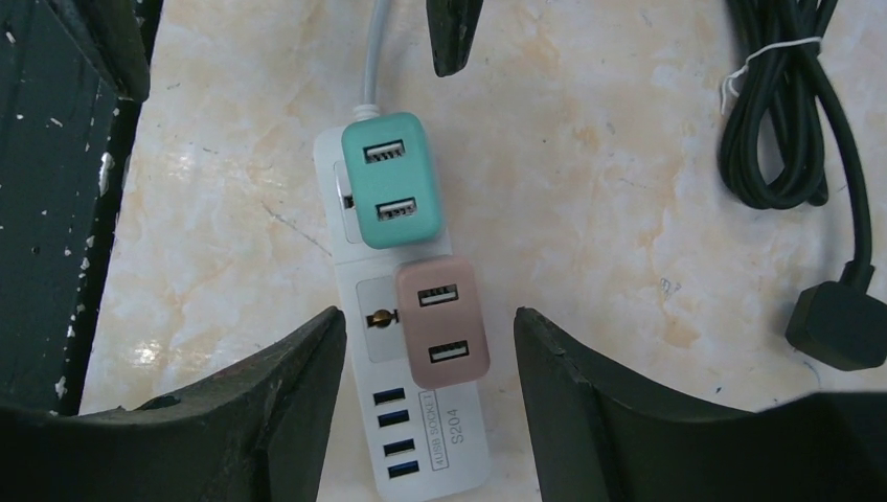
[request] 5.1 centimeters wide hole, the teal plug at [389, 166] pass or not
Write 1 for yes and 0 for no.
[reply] 1
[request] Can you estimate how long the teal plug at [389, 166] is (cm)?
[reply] 3.9
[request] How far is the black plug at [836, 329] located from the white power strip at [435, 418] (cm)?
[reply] 19.1
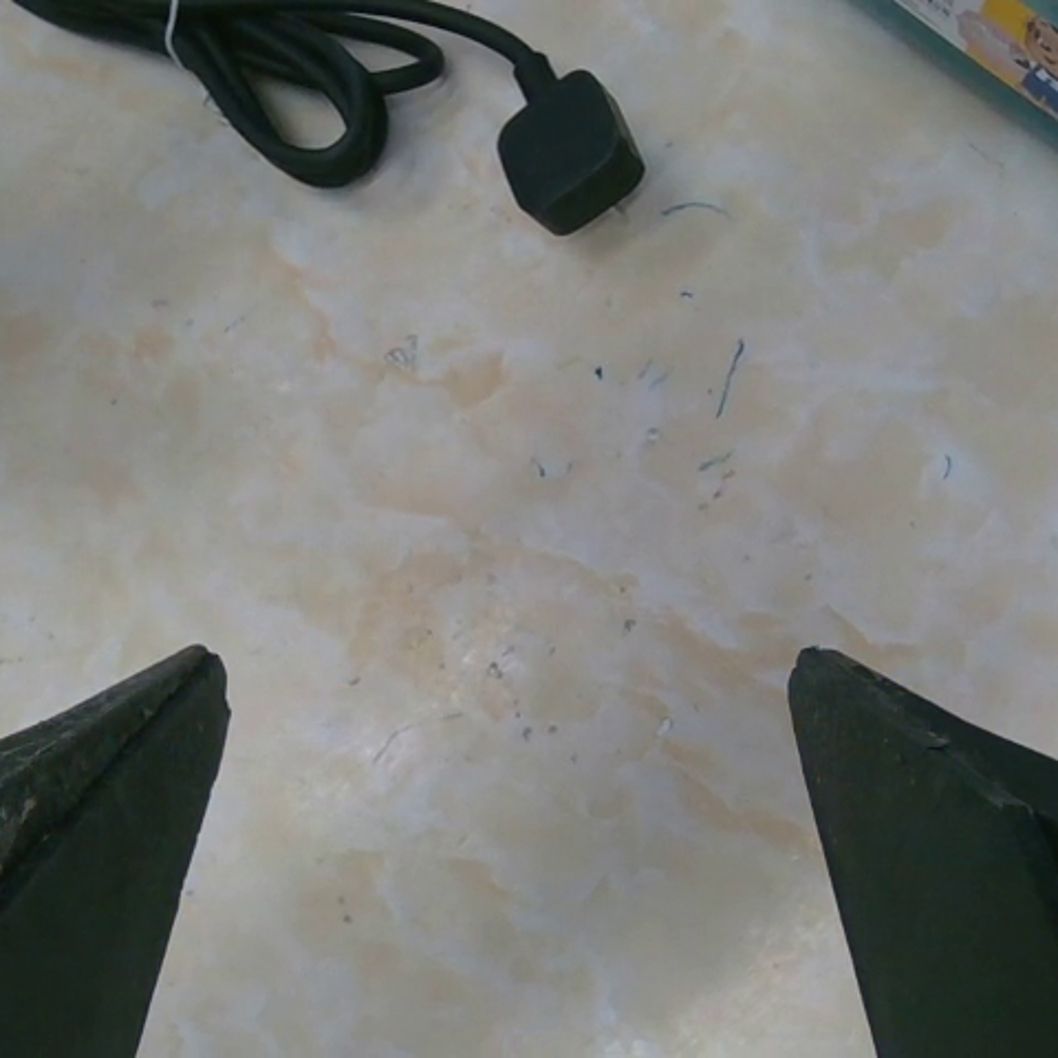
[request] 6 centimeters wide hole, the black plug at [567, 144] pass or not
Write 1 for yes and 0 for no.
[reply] 1
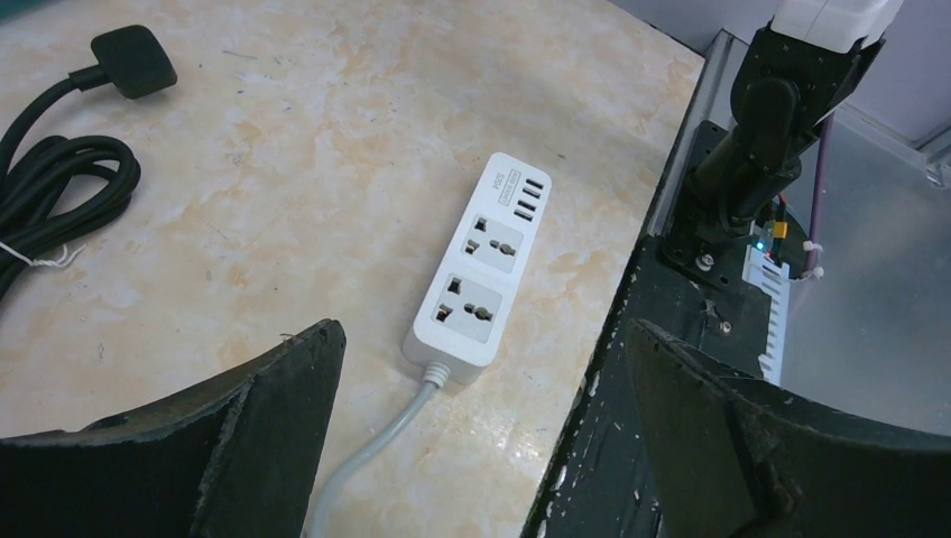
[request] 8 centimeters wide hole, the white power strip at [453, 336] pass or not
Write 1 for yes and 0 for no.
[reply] 1
